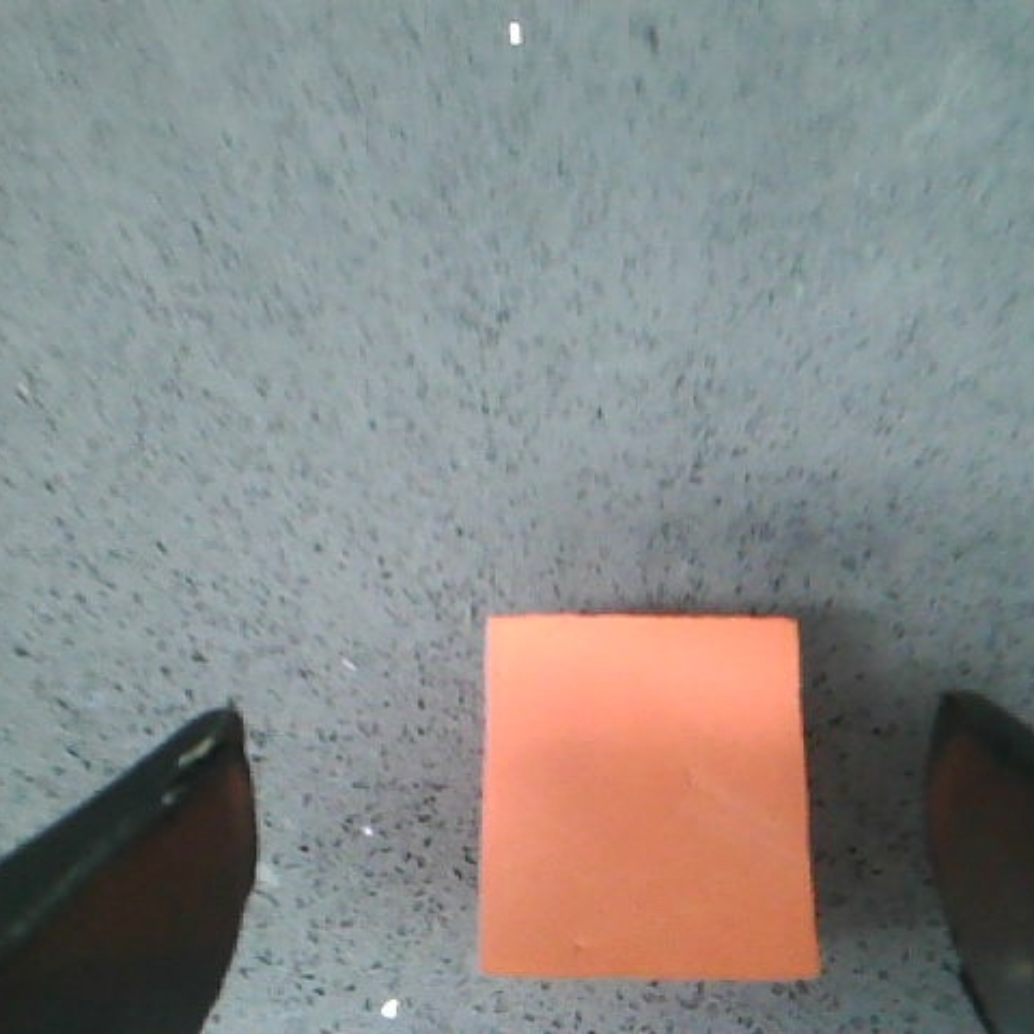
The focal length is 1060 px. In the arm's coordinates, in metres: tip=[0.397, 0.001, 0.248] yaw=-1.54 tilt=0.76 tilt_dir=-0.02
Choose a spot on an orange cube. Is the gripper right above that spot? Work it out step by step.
Orange cube: pixel (645, 841)
Spot straight below the gripper: (596, 844)
Error right in the picture ≈ 0.008 m
Error up in the picture ≈ 0.000 m
Picture right, in the arm's axes = (cos(yaw), sin(yaw)) = (cos(-1.54), sin(-1.54)) = (0.031, -1.000)
Picture up, in the arm's axes = (-sin(yaw), cos(yaw)) = (1.000, 0.031)
Move = error right × picture right + error up × picture up = 0.008 × (0.031, -1.000) + 0.000 × (1.000, 0.031) = (0.000, -0.008) m
Goal = tip + move = (0.397, 0.001) + (0.000, -0.008) = (0.397, -0.007) m
Length of the move = √(0.000² + (-0.008)²) = 0.008 m
Lined up (within 0.02 m)? 0.008 < 0.02, so yes
